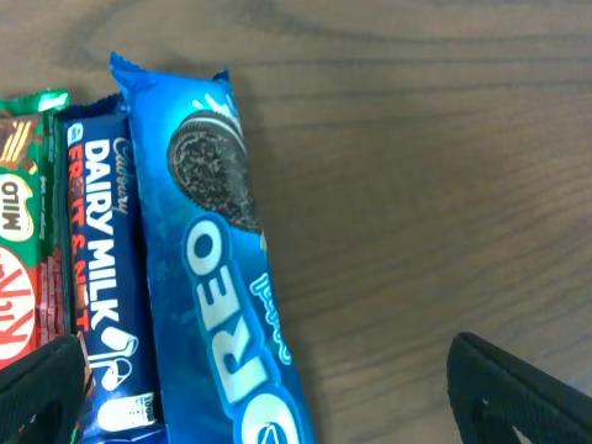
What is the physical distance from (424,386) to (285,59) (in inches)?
6.38

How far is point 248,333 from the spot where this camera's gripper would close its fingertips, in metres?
0.032

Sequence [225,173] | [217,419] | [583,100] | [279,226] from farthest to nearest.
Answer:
[583,100], [279,226], [225,173], [217,419]

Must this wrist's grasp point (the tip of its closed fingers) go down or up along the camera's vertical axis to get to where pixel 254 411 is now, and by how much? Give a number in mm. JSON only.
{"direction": "down", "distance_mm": 23}

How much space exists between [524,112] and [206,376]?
19.7 cm

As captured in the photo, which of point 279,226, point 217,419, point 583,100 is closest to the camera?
point 217,419

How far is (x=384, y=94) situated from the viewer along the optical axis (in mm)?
202

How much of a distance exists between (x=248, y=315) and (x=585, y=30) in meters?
0.241

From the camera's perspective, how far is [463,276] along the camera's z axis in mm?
184

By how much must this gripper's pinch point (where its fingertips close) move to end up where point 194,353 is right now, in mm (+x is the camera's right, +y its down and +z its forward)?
(-23, 7, 28)

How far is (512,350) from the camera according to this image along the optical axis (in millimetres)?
178

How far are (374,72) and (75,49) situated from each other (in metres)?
0.148

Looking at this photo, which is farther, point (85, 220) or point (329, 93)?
point (329, 93)

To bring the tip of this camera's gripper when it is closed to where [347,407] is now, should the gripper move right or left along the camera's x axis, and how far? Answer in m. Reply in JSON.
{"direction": "right", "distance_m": 0.029}

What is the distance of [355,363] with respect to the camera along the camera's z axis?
0.167 metres

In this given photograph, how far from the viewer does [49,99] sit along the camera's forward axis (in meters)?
0.160

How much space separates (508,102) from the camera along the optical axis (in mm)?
211

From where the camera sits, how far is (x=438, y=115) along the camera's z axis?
204 mm

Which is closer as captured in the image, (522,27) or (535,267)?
(535,267)

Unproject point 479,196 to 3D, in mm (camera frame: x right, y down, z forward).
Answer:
(85, -12, 195)

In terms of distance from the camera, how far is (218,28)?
0.198m

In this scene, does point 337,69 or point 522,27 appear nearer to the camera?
point 337,69

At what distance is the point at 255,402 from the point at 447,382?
0.200ft

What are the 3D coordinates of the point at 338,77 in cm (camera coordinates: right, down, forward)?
(2.1, -7.2, 20.1)

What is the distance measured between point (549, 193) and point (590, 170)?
2.6cm

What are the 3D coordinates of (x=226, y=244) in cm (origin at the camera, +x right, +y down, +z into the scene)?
(-2.3, 0.7, 13.0)

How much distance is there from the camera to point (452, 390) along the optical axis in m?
0.085
